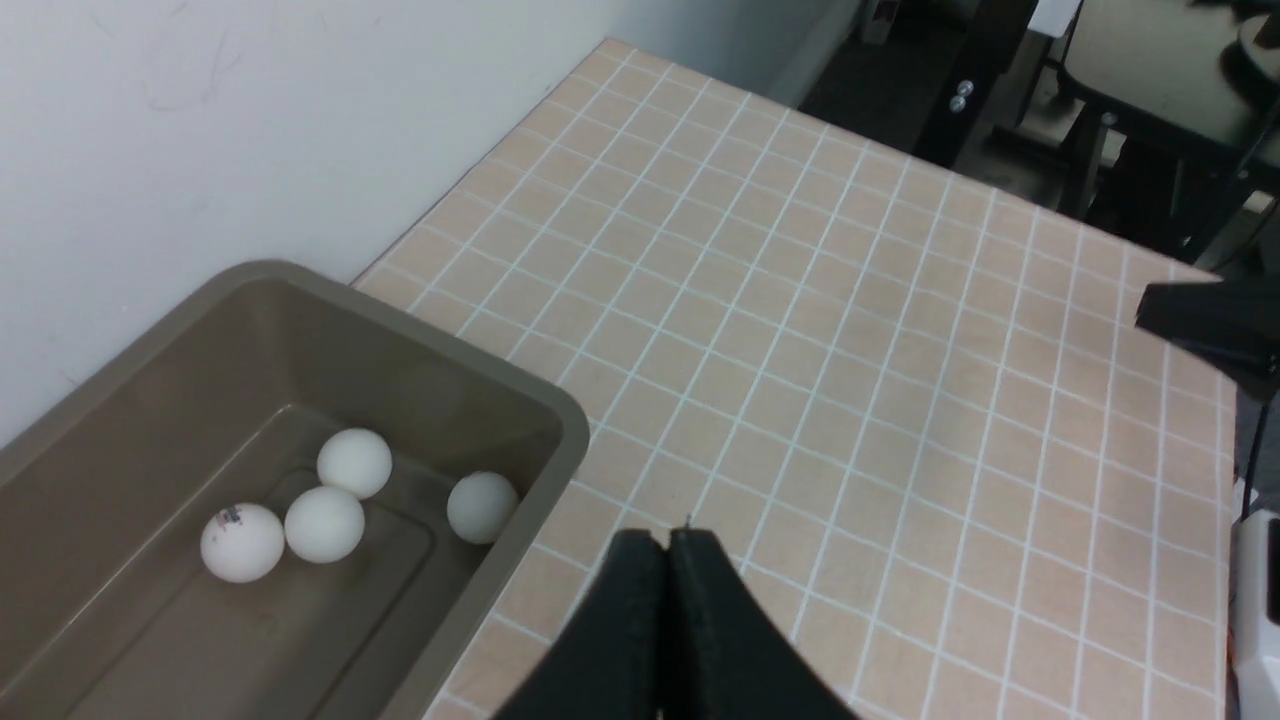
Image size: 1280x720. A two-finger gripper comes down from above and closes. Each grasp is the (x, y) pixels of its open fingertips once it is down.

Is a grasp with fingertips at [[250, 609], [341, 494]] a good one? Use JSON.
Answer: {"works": false, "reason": "finger_hits_object"}

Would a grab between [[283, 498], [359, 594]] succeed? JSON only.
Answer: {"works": true}

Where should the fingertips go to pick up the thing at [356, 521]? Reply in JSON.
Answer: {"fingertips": [[286, 476], [388, 565]]}

